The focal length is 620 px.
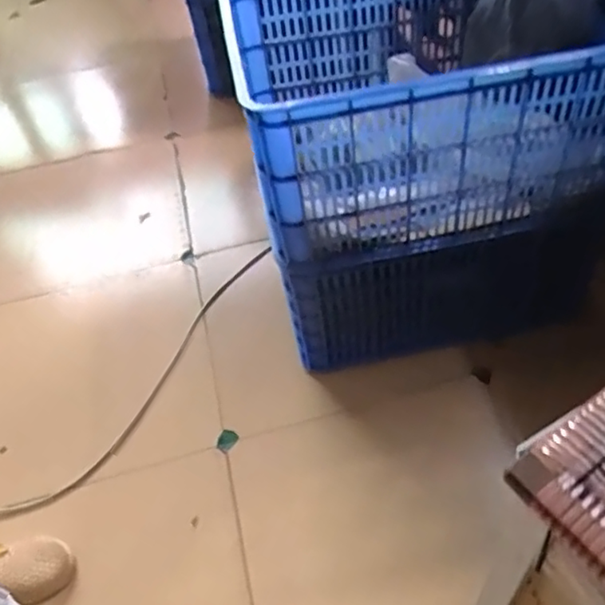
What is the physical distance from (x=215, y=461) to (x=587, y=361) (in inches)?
27.61

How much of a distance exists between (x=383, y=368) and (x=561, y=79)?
0.60 meters

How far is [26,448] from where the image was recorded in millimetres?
1215

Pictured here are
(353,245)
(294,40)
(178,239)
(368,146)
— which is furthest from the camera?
(178,239)

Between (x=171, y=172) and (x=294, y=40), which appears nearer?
(x=294, y=40)

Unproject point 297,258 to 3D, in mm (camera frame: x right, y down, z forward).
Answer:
(-7, -70, 979)

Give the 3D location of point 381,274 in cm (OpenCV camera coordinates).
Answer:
(13.9, -5.0, 107.6)

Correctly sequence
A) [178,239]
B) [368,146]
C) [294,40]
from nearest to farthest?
[368,146]
[294,40]
[178,239]

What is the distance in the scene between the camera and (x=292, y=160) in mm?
838

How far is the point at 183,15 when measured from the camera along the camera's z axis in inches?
87.28

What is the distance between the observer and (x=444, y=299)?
1.13m

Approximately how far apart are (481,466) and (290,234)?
1.681ft

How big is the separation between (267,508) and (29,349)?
0.66 m

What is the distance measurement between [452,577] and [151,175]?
1523 mm

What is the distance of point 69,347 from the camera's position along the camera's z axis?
1.37 meters

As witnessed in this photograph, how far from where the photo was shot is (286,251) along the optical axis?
0.97 metres

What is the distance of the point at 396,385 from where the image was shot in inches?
45.75

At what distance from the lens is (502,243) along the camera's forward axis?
3.289ft

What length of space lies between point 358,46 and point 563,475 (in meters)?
0.89

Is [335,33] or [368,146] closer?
[368,146]

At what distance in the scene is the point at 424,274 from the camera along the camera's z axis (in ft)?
3.58

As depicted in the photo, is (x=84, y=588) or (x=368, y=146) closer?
(x=368, y=146)

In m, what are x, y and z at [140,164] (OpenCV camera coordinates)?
(-0.525, -0.451, 2.048)
